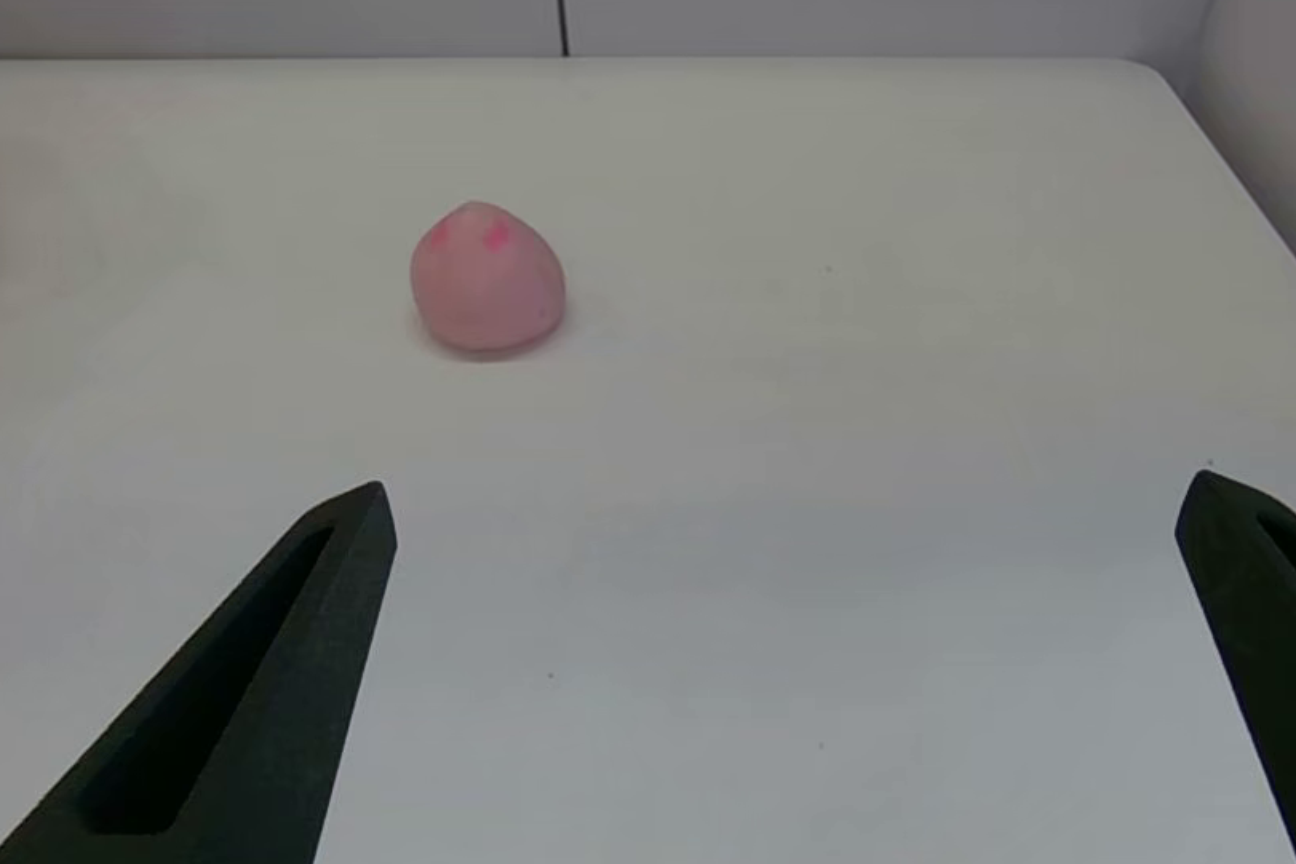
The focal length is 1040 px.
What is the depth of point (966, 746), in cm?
29.8
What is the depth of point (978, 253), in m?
0.49
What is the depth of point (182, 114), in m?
0.61
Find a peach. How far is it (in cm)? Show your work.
Position in the image: (485, 277)
Endpoints: (473, 201), (501, 354)
Apparent span = sqrt((501 - 473)**2 + (354 - 201)**2) = 156 px
Physical span ~ 6.3 cm
Depth = focal length * physical span / apparent span = 1040 * 6.3 / 156 = 42.0 cm
